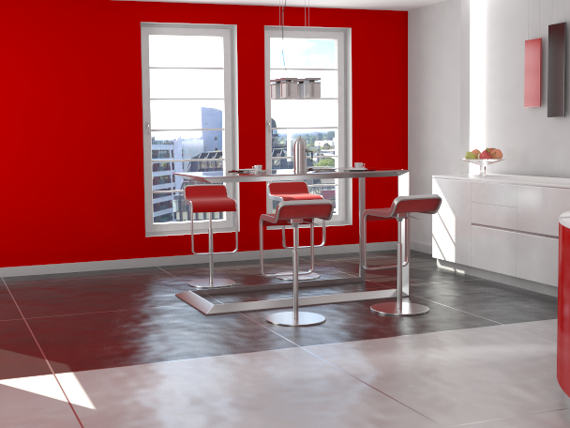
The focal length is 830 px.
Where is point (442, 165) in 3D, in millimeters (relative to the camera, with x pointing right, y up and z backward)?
(1614, 498, -8697)

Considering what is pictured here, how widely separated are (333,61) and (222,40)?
128 centimetres

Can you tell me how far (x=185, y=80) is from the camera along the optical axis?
8.31m

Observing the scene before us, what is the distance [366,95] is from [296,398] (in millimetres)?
5393

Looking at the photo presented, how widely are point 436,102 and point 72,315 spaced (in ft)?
15.0

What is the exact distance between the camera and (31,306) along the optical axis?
6.32 m

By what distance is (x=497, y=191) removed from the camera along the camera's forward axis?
718cm

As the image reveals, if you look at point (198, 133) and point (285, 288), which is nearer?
point (285, 288)

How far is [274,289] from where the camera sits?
22.9ft

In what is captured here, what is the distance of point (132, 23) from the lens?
792cm

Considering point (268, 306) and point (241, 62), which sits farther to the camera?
point (241, 62)

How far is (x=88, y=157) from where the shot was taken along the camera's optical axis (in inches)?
309

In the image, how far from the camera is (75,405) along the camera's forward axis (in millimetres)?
4005

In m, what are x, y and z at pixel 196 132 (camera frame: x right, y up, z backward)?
(-0.90, 0.83, -8.40)

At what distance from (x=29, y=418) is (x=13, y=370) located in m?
0.85

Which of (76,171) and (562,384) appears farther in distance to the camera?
(76,171)

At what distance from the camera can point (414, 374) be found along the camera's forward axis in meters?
4.57

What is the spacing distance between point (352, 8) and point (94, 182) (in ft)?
10.8

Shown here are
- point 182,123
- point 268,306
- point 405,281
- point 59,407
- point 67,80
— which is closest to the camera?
point 59,407

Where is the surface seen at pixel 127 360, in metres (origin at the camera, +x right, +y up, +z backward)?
(-0.92, -0.86, -4.81)

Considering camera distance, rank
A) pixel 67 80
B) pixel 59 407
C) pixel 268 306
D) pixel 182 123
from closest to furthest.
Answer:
1. pixel 59 407
2. pixel 268 306
3. pixel 67 80
4. pixel 182 123

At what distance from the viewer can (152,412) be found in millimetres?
3926

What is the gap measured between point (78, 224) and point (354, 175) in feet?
9.57
